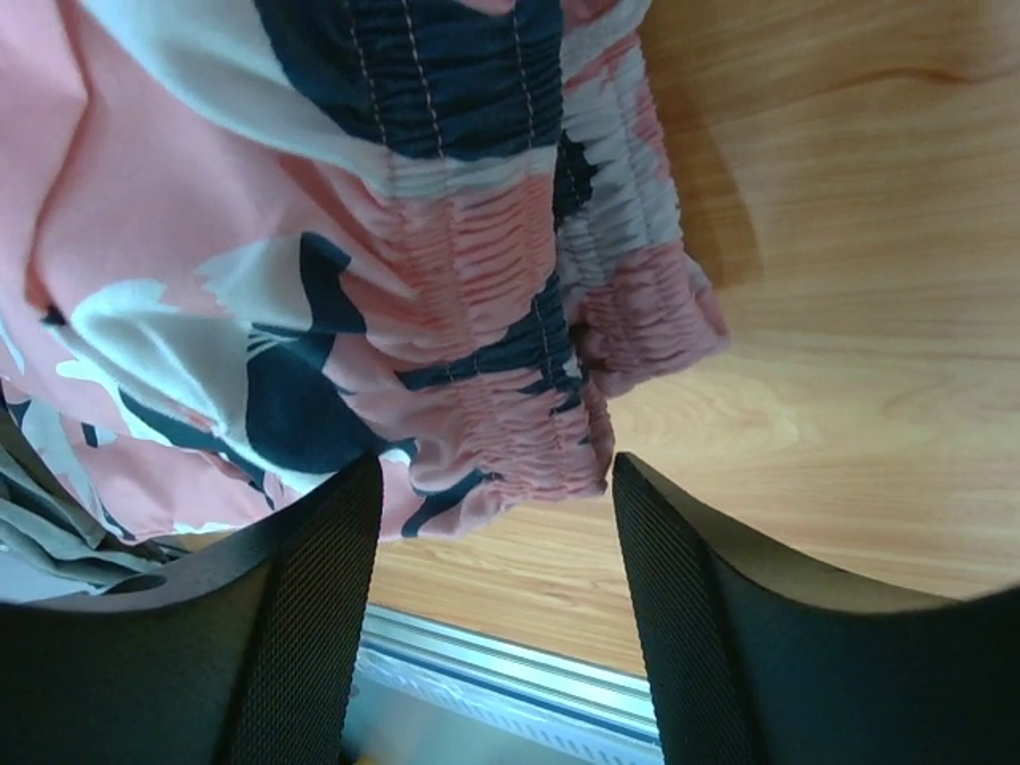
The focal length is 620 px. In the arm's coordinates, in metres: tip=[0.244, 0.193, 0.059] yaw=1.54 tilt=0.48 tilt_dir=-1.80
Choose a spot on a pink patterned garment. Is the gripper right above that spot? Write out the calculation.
Pink patterned garment: pixel (313, 235)
Going straight down, the gripper lands at: (498, 464)
Error right in the picture: about -0.014 m
Error up in the picture: about 0.074 m
Picture right, in the arm's axes = (cos(yaw), sin(yaw)) = (cos(1.54), sin(1.54)) = (0.031, 1.000)
Picture up, in the arm's axes = (-sin(yaw), cos(yaw)) = (-1.000, 0.031)
Move = error right * picture right + error up * picture up = -0.014 * (0.031, 1.000) + 0.074 * (-1.000, 0.031) = (-0.074, -0.012) m
New position = tip + move = (0.244, 0.193) + (-0.074, -0.012) = (0.170, 0.181) m
Length of the move = sqrt((-0.074)^2 + (-0.012)^2) = 0.075 m
Lined up (within 0.02 m)? 0.075 >= 0.02, so no
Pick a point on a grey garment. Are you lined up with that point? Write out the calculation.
Grey garment: pixel (48, 529)
Going straight down, the gripper lands at: (498, 464)
Error right in the picture: about -0.352 m
Error up in the picture: about -0.258 m
Picture right, in the arm's axes = (cos(yaw), sin(yaw)) = (cos(1.54), sin(1.54)) = (0.031, 1.000)
Picture up, in the arm's axes = (-sin(yaw), cos(yaw)) = (-1.000, 0.031)
Move = error right * picture right + error up * picture up = -0.352 * (0.031, 1.000) + (-0.258) * (-1.000, 0.031) = (0.247, -0.360) m
New position = tip + move = (0.244, 0.193) + (0.247, -0.360) = (0.491, -0.167) m
Length of the move = sqrt(0.247^2 + (-0.360)^2) = 0.437 m
Lined up (within 0.02 m)? 0.437 >= 0.02, so no
